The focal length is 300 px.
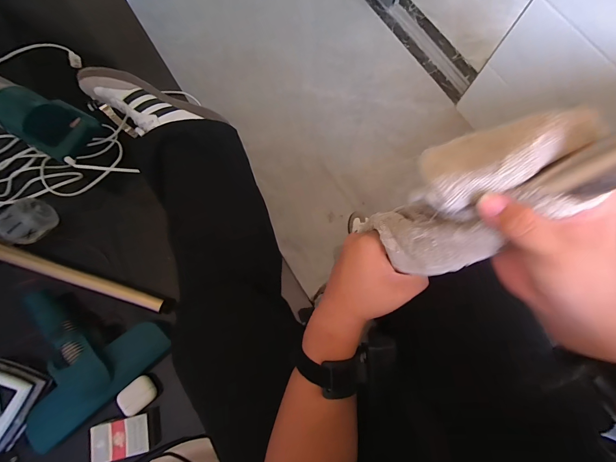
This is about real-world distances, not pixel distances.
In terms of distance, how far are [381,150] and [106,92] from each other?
1.237 m

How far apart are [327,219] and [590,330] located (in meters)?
1.201

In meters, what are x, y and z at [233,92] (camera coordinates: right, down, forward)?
(-0.384, -0.718, 1.530)

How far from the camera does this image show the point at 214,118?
60.5 centimetres

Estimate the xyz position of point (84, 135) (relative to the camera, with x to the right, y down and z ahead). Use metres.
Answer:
(-0.459, -0.197, 0.613)

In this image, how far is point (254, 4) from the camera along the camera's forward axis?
1.819 m

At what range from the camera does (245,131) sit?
58.56 inches

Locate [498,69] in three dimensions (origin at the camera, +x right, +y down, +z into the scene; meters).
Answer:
(0.821, -0.696, 1.249)

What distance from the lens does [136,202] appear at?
0.741 m

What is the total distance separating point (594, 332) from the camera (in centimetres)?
21.0

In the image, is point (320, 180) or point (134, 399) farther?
point (320, 180)

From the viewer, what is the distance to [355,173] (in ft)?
4.895

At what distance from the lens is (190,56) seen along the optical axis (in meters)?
1.497

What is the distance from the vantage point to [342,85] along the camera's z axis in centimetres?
161.8

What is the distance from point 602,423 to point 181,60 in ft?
6.030

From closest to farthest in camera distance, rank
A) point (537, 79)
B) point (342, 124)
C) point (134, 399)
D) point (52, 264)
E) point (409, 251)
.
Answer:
point (409, 251), point (134, 399), point (52, 264), point (537, 79), point (342, 124)

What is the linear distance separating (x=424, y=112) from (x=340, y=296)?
157.6 cm

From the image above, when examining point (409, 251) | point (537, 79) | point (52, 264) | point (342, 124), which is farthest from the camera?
point (342, 124)

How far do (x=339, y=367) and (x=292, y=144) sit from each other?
4.497 ft

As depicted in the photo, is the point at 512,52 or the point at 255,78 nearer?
the point at 512,52

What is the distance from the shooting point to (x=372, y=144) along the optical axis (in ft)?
5.018

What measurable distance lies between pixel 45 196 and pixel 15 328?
27.5 centimetres

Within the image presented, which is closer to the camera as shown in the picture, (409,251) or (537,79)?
(409,251)
